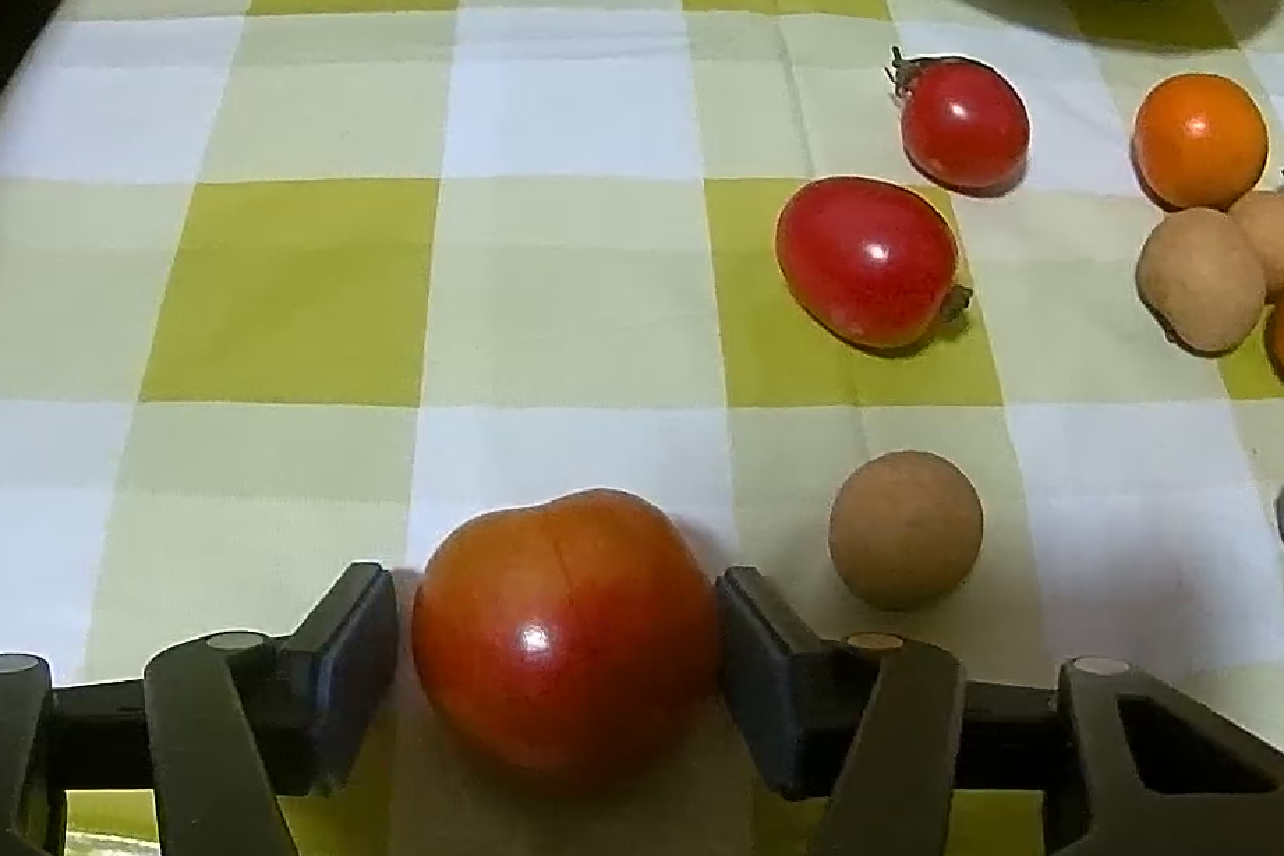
What would you say the width of the big tomato at pixel (562, 637) is? Roughly is fine. 0.04 m
What's the distance to the big tomato at pixel (562, 637) from the camera position? Roughly is fine. 0.12 m
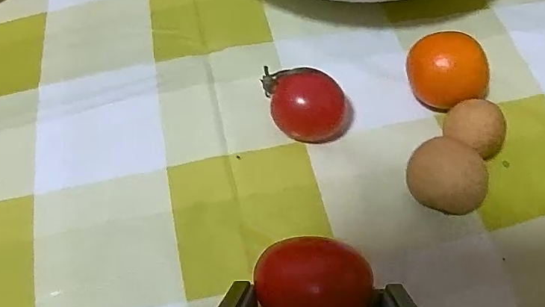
What would you say the width of the cherry tomato at pixel (307, 105) is? Roughly is fine. 0.03 m
What's the distance to the cherry tomato at pixel (307, 105) from the camera position? Roughly is fine. 0.21 m
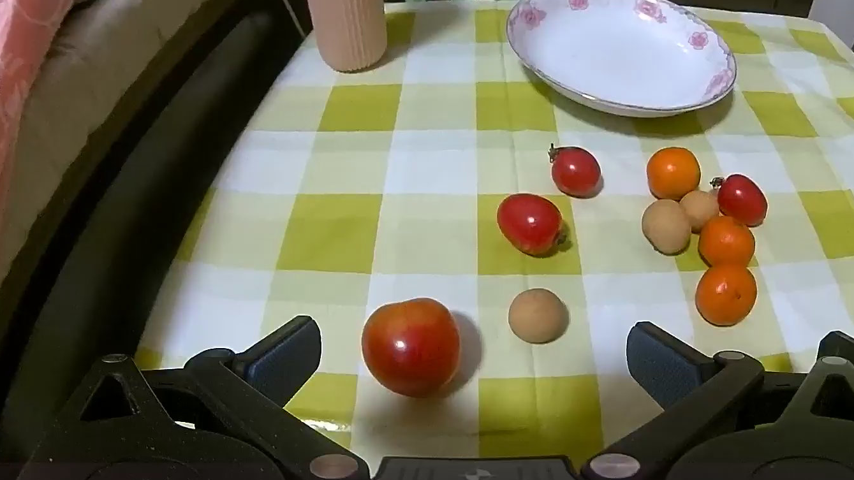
What would you say the width of the large tomato at pixel (411, 346) is? Roughly is fine. 0.04 m
What's the distance to the brown longan at pixel (538, 315) from the camera position? Roughly is fine. 0.22 m
